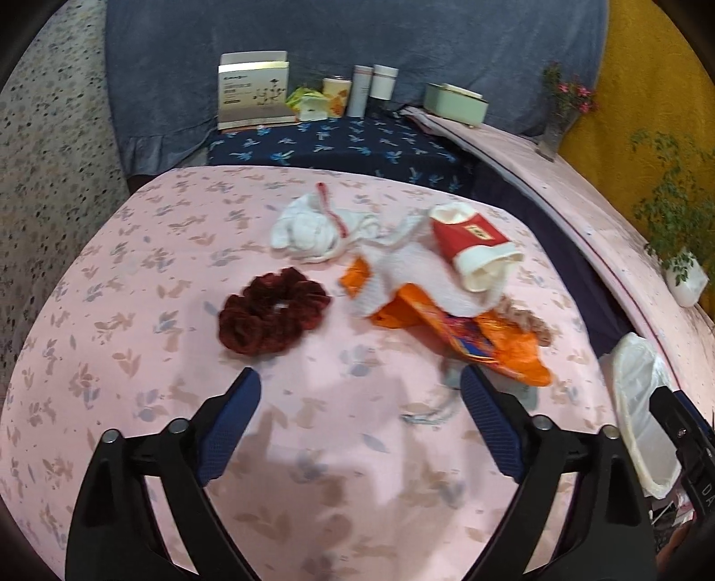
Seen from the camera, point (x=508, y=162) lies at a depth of 0.533 meters.
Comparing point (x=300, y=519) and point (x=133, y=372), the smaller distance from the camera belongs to point (x=300, y=519).
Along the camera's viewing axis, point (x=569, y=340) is 0.244 meters out.
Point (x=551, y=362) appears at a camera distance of 0.223 meters.
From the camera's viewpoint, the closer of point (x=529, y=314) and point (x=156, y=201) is point (x=529, y=314).
